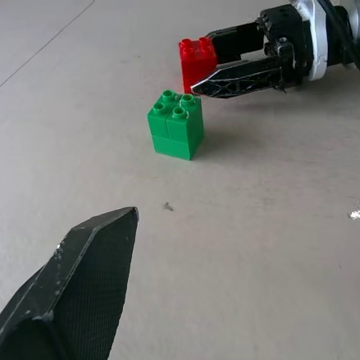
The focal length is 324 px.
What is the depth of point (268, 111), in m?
0.29
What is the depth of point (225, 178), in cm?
24.7
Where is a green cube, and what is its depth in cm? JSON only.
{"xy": [176, 123], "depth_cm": 23.1}
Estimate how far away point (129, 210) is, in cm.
9.7
